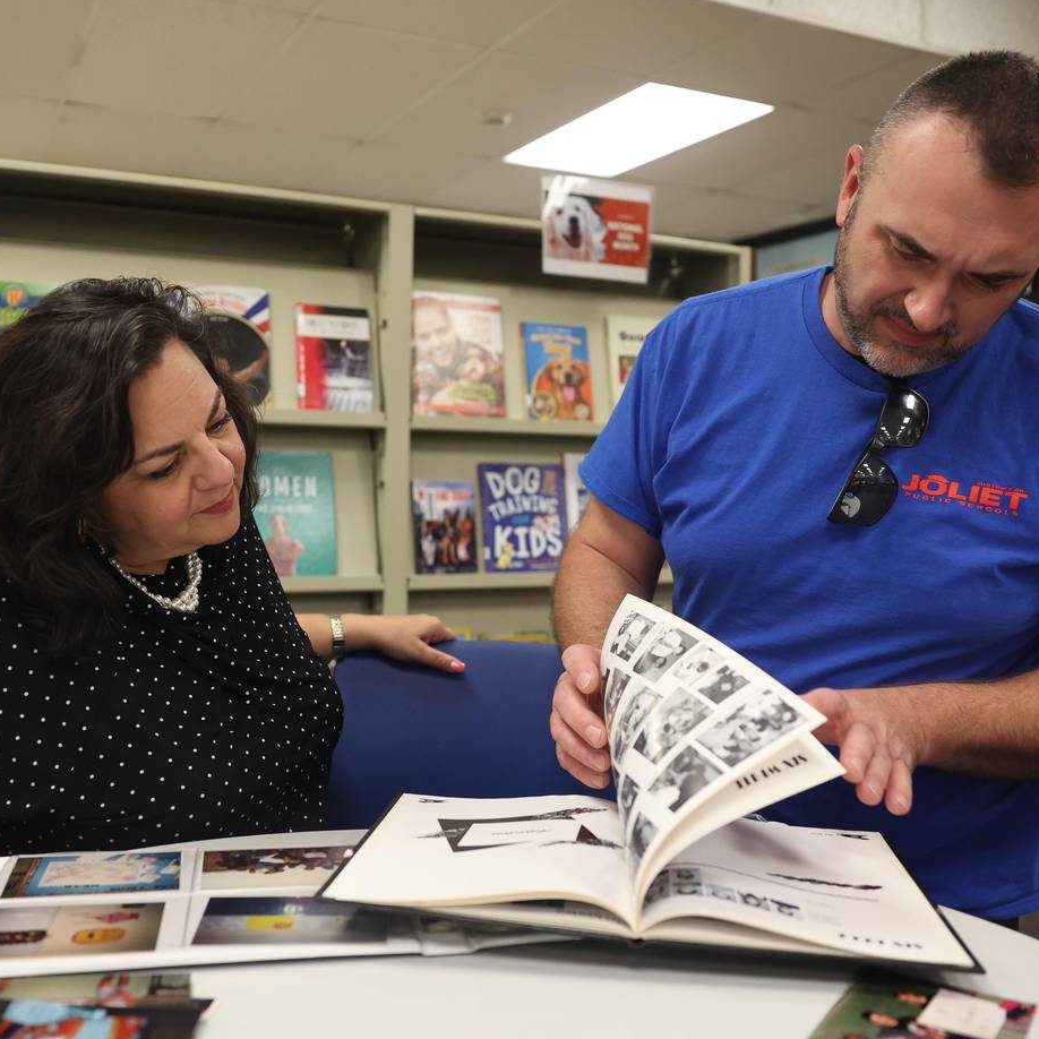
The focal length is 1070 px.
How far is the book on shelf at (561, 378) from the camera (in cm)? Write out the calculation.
Endpoints: (553, 323), (561, 421)
Physical size: about 28.6 cm
Size in pixels = sqrt((561 - 553)^2 + (421 - 323)^2) = 98 px
Distance from the camera = focal length * physical size / size in pixels = 1070 * 28.6 / 98 = 312.3 cm
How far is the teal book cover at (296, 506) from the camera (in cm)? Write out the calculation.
Endpoints: (294, 451), (299, 576)
Physical size: about 32.8 cm
Size in pixels = sqrt((299 - 294)^2 + (576 - 451)^2) = 125 px
Distance from the camera = focal length * physical size / size in pixels = 1070 * 32.8 / 125 = 280.8 cm
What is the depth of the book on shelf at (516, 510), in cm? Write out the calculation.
Endpoints: (522, 463), (522, 572)
Physical size: about 31.6 cm
Size in pixels = 572 - 463 = 109 px
Distance from the camera = focal length * physical size / size in pixels = 1070 * 31.6 / 109 = 310.2 cm
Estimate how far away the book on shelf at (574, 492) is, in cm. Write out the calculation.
Endpoints: (568, 452), (575, 530)
Physical size: about 23.0 cm
Size in pixels = sqrt((575 - 568)^2 + (530 - 452)^2) = 78 px
Distance from the camera = focal length * physical size / size in pixels = 1070 * 23.0 / 78 = 315.5 cm
